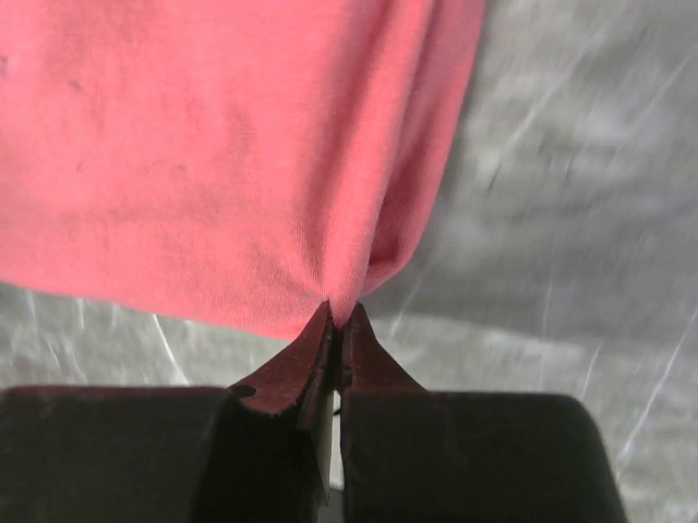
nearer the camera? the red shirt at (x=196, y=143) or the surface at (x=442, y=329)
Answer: the red shirt at (x=196, y=143)
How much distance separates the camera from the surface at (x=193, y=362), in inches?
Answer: roughly 8.3 inches
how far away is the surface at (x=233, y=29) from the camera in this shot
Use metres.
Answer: roughly 0.115 metres
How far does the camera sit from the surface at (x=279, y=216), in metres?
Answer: roughly 0.138 metres
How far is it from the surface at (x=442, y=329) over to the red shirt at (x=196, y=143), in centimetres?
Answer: roughly 10.6 centimetres
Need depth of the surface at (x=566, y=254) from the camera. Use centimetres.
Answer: roughly 13.1 centimetres
